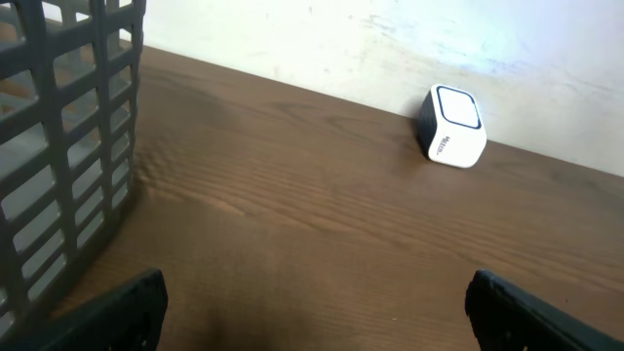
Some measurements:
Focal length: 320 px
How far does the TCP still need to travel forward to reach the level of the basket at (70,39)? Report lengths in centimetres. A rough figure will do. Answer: 7 cm
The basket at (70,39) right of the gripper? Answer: No
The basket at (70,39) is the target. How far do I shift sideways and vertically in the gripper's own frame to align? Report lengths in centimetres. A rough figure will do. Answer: Left 10 cm; up 7 cm
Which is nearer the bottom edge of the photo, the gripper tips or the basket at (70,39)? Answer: The gripper tips
